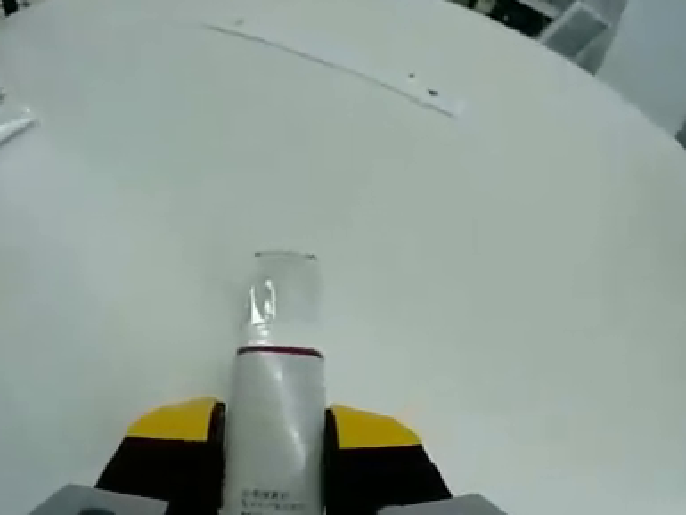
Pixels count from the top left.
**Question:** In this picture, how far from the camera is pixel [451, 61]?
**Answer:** 0.395m

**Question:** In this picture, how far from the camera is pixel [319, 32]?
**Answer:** 0.369m

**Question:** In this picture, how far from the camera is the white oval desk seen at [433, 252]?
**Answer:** 0.195m

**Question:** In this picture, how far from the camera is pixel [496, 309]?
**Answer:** 0.181m

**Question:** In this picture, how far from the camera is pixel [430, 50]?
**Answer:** 0.401m

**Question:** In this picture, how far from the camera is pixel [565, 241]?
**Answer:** 0.230m

